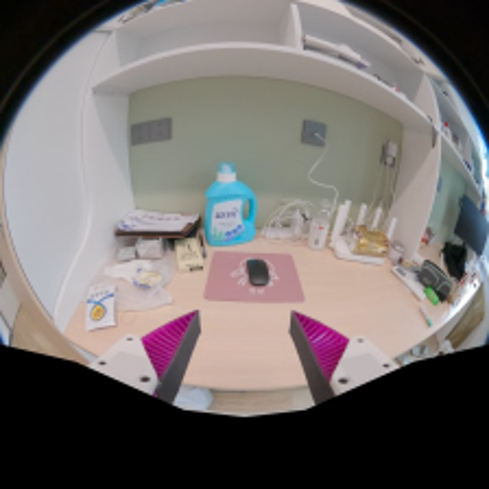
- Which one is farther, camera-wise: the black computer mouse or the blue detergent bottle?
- the blue detergent bottle
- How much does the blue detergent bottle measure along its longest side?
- 26.2 cm
